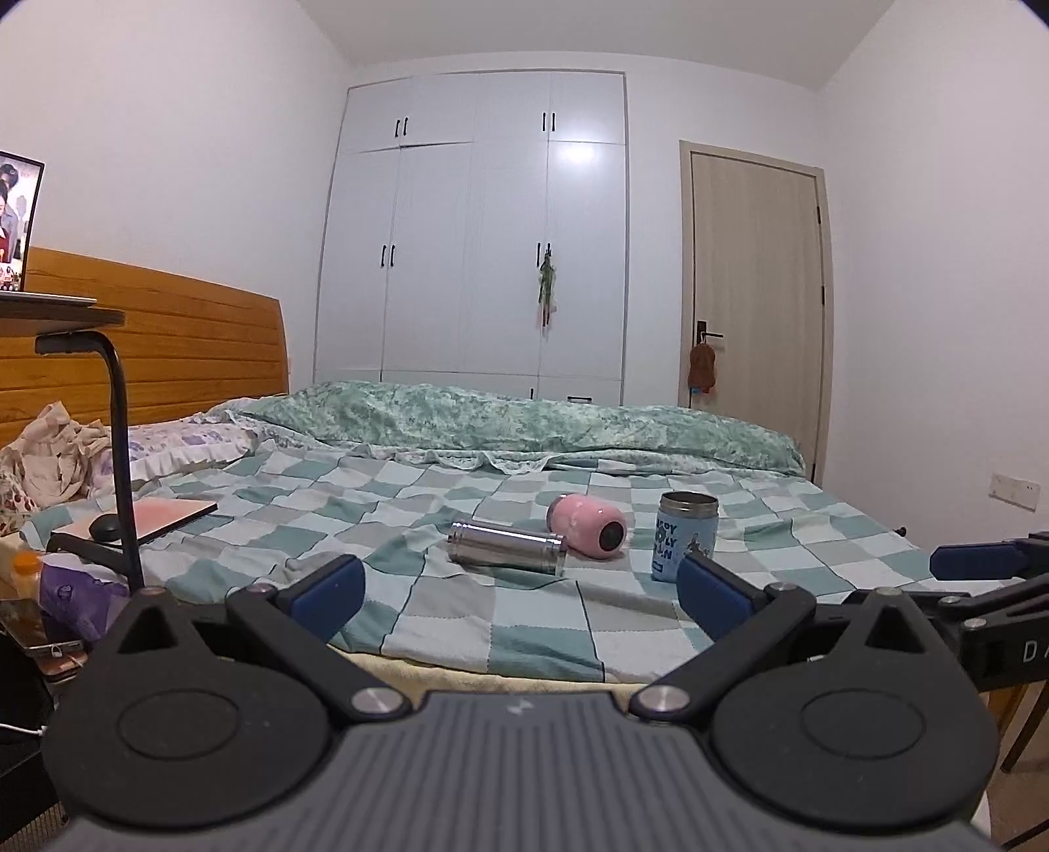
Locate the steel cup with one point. <507, 546>
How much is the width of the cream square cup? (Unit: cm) I can't tell, because I don't see any cream square cup.
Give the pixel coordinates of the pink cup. <587, 526>
